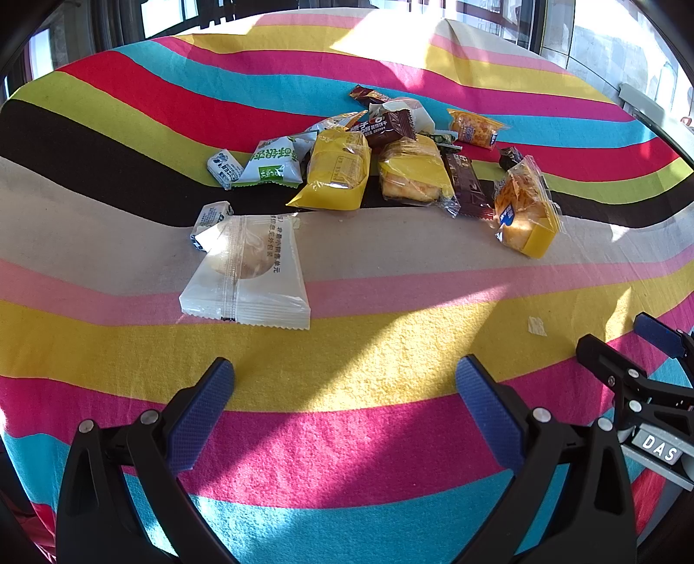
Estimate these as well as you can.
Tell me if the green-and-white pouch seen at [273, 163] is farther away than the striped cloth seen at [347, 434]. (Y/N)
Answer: Y
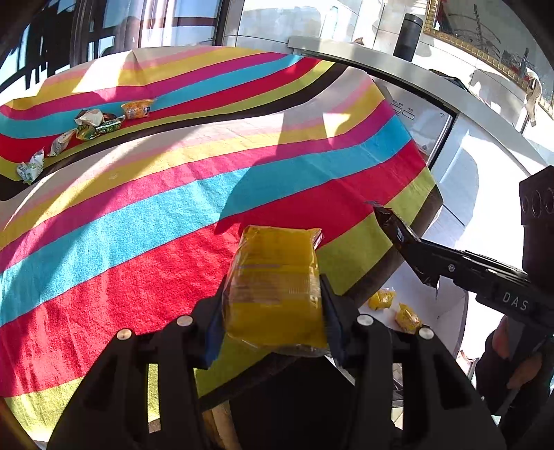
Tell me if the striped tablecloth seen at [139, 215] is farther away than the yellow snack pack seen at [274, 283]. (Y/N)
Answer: Y
